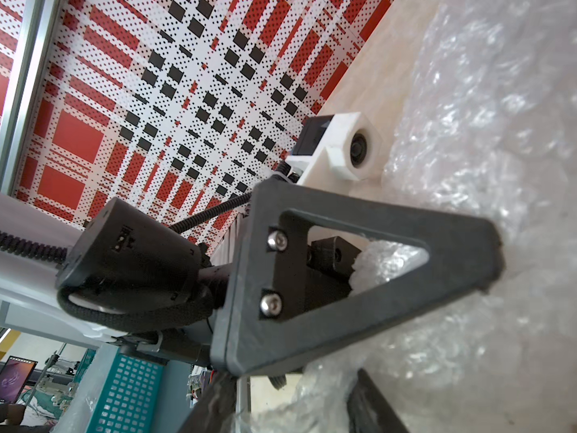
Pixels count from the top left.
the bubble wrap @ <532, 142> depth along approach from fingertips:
0.4 inches
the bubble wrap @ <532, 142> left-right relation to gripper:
right
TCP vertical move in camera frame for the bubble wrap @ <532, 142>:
up
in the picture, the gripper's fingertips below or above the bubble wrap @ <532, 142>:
below
